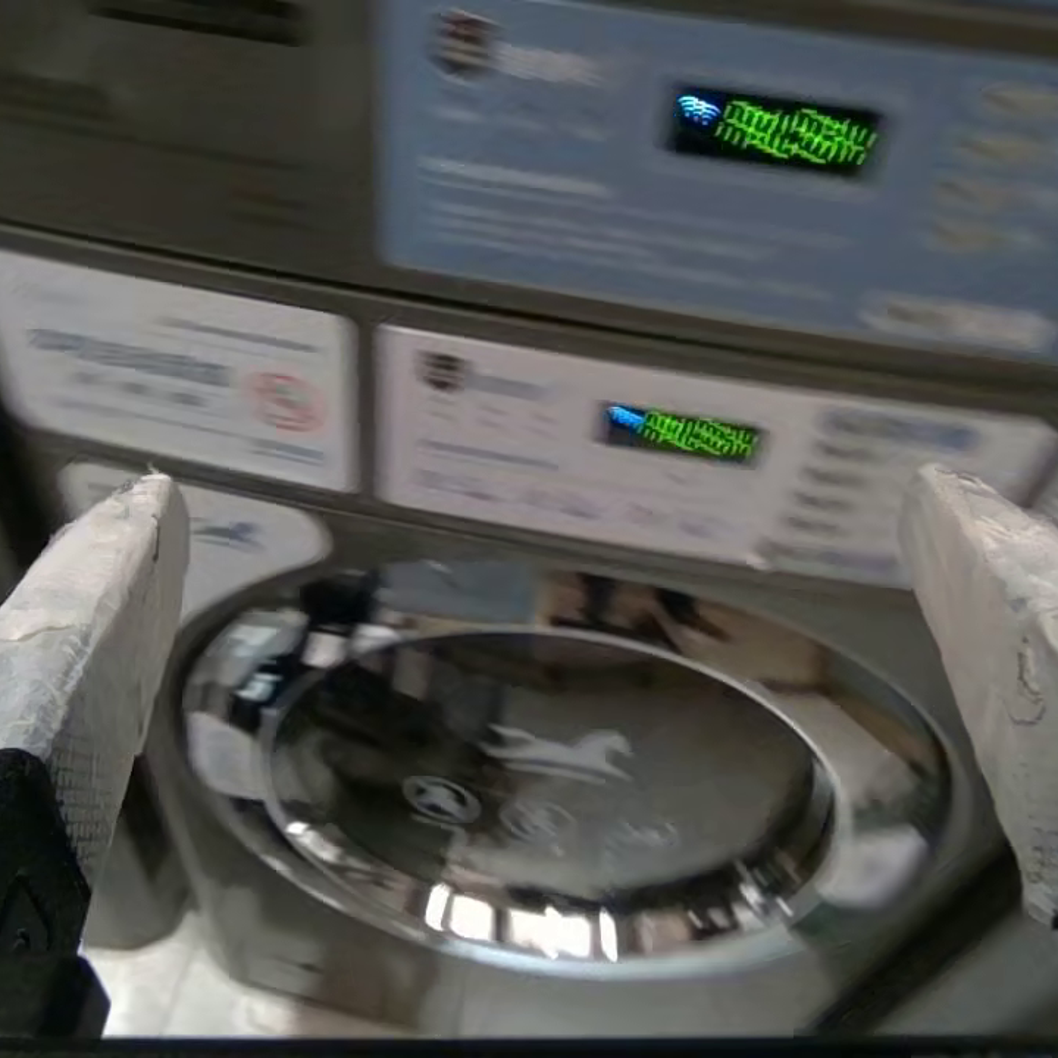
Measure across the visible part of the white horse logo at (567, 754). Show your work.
Real size ≈ 9.1 cm
Opposite edges: (484, 750), (613, 757)
Apparent size = √((613 − 484)² + (757 − 750)²) = 129 px
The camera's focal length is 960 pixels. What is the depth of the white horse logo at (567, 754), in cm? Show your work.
Distance from the camera = focal length × real size / apparent size = 960 × 9.1 / 129 = 67.7 cm
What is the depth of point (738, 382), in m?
0.400
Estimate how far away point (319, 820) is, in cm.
78.8
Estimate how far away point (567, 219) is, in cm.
35.6
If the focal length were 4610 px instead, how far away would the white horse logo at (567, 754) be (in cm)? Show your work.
Distance from the camera = focal length × real size / apparent size = 4610 × 9.1 / 129 = 325.2 cm
